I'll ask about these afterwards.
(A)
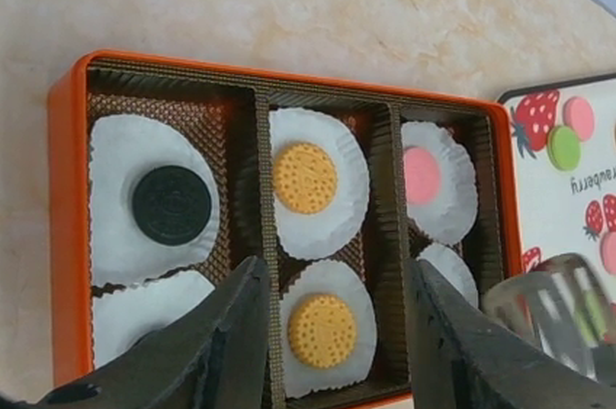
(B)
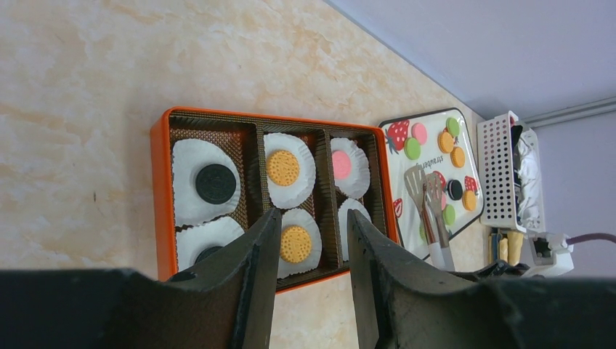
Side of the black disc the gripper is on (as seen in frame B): right
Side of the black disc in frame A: left.
